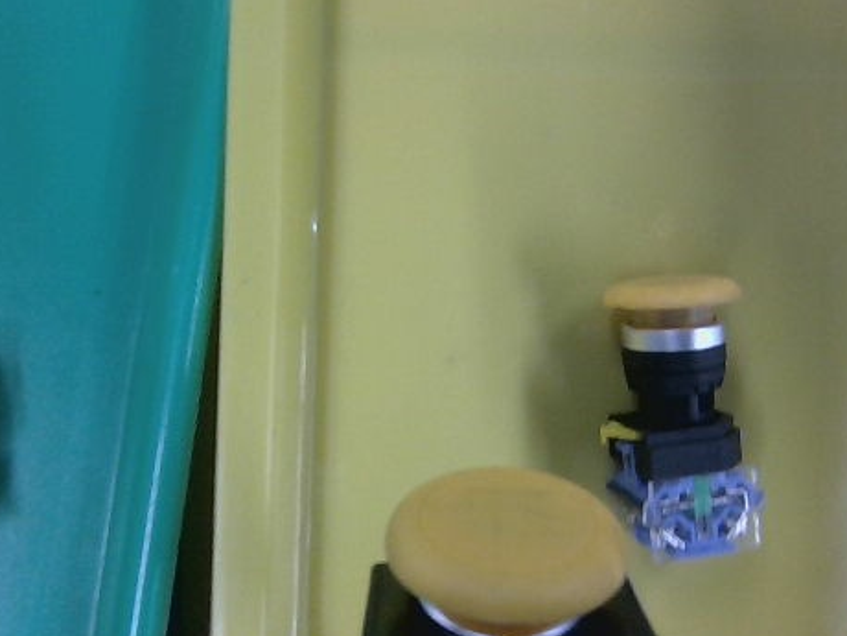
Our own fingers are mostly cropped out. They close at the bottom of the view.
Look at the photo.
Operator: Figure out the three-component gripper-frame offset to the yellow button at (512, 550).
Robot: right by 0.1 inches / up by 0.7 inches / back by 0.6 inches
